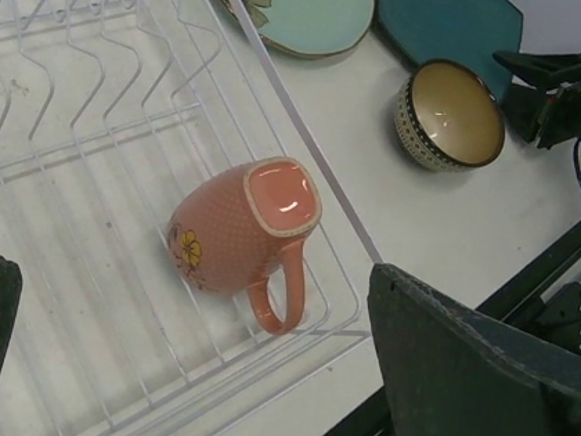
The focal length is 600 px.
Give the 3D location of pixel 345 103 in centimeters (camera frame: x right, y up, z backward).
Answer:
(5.2, 11.2, -59.5)

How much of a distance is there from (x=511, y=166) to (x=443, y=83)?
0.471 feet

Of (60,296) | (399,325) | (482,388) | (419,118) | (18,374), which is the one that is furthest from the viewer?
(419,118)

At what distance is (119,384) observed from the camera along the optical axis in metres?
0.41

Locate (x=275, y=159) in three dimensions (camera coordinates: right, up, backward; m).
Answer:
(-0.010, 0.036, -0.370)

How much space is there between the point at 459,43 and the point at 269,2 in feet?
0.77

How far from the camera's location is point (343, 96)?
597 millimetres

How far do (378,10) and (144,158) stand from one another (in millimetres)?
318

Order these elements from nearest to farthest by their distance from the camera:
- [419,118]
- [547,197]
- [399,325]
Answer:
[399,325], [419,118], [547,197]

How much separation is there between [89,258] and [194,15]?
250 mm

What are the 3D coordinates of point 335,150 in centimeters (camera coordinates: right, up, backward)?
(4.0, 6.4, -57.1)

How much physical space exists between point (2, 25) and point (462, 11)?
0.50 metres

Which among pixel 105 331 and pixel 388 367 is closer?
pixel 388 367

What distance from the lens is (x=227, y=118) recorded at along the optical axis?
0.52m

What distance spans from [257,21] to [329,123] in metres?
0.12

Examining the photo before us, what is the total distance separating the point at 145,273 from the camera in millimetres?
443

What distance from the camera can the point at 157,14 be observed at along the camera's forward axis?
518 millimetres

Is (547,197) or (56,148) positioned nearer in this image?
(56,148)

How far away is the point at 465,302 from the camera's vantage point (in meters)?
0.59

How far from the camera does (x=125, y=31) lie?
1.630 ft

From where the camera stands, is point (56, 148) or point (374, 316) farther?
point (56, 148)

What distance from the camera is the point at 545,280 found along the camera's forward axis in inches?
25.86

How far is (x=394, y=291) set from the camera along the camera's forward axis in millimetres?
131
